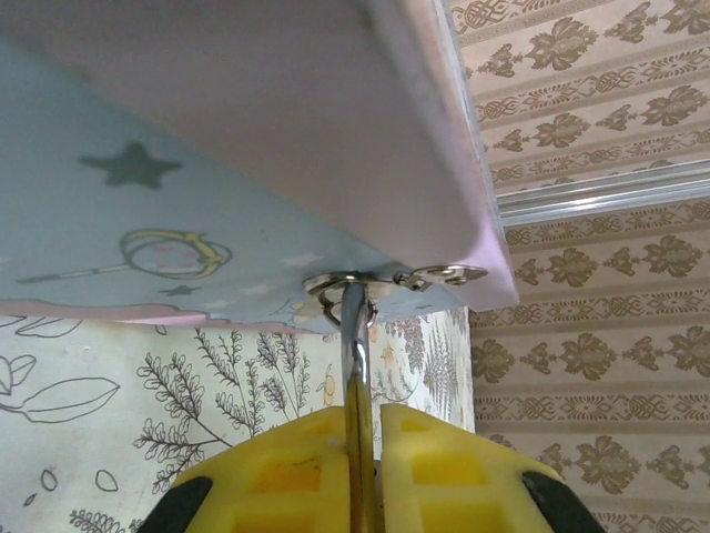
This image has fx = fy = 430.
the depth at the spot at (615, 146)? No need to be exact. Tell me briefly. Depth: 62 cm.
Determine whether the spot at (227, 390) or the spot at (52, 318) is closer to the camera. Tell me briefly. The spot at (52, 318), by the look of it.
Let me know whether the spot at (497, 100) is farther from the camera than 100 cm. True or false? False
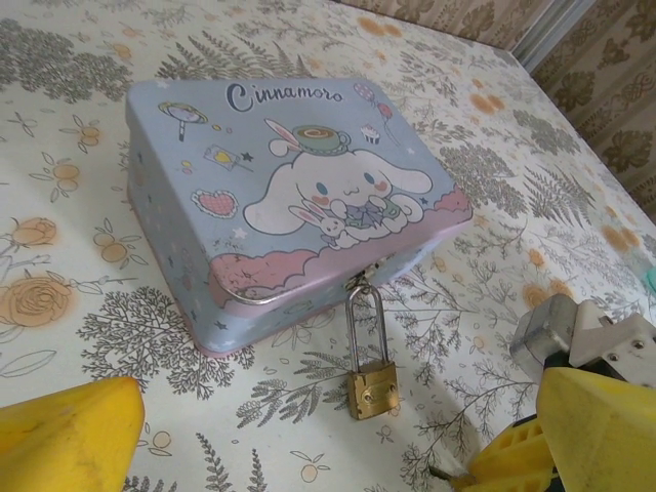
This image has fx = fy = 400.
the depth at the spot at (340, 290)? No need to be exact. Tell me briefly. Depth: 22 cm.
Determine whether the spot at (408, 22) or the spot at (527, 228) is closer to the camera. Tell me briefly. The spot at (527, 228), by the look of it.
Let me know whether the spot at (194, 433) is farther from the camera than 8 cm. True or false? True
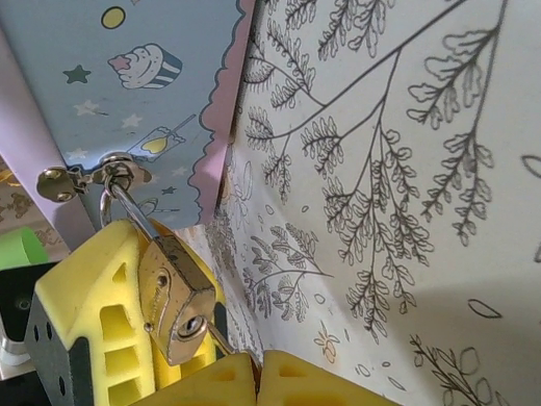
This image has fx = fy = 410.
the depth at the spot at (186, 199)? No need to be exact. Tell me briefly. Depth: 19 cm.
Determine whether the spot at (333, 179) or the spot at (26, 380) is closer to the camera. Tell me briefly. The spot at (333, 179), by the look of it.
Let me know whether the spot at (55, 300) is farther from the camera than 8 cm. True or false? True
